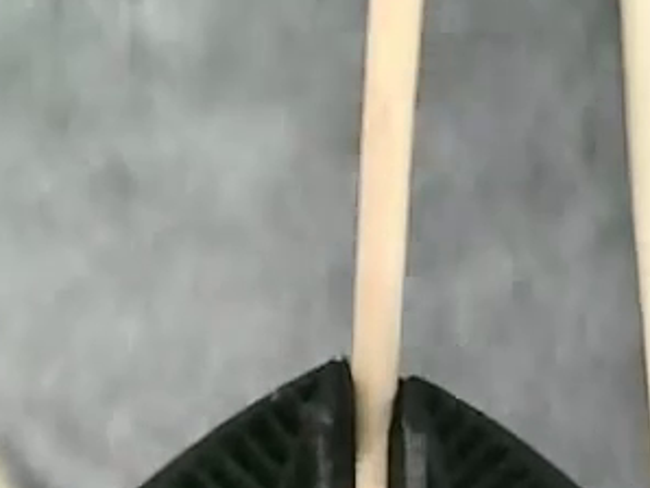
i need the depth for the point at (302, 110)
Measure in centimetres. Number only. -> 12.8
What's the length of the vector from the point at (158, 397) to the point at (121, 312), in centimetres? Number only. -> 1.5
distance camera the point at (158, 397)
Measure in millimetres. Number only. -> 153
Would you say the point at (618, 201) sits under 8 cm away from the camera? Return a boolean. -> False
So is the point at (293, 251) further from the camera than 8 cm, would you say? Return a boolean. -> True
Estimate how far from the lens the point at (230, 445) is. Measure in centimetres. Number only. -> 10.5
